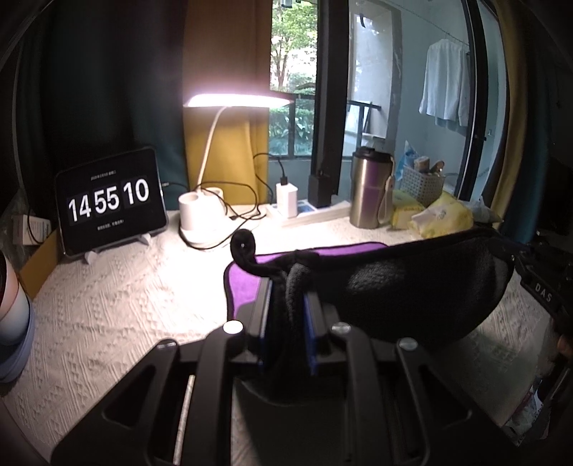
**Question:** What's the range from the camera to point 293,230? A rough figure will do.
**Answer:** The depth is 43cm.

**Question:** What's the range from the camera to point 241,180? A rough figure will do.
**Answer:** The depth is 44cm.

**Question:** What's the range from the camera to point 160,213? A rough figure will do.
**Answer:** The depth is 39cm.

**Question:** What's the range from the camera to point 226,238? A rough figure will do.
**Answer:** The depth is 38cm.

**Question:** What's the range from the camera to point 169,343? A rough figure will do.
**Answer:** The depth is 7cm.

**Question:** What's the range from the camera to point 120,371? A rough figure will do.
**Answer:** The depth is 16cm.

